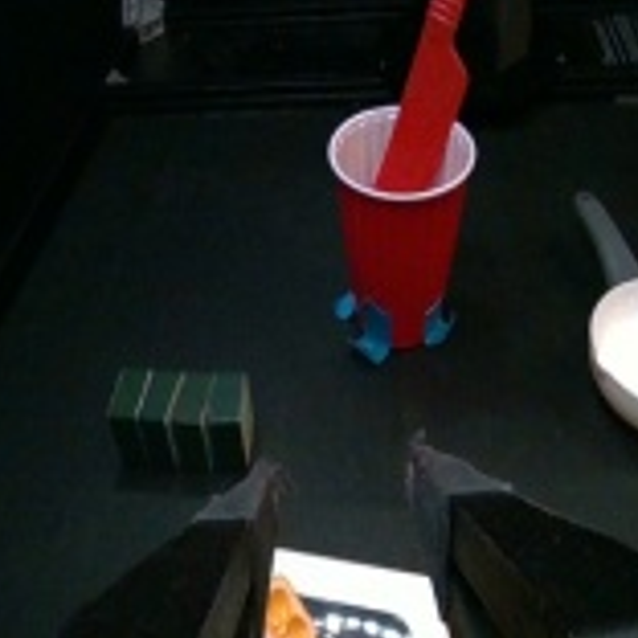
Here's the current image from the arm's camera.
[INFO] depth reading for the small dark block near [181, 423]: 14 inches.
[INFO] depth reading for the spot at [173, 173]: 23 inches.
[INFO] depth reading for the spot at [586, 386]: 16 inches.
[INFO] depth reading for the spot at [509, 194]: 21 inches.
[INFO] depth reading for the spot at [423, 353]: 17 inches.
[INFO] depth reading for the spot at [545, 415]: 15 inches.
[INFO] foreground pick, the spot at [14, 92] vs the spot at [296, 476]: The spot at [296, 476].
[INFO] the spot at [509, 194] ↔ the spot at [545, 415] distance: 8 inches.
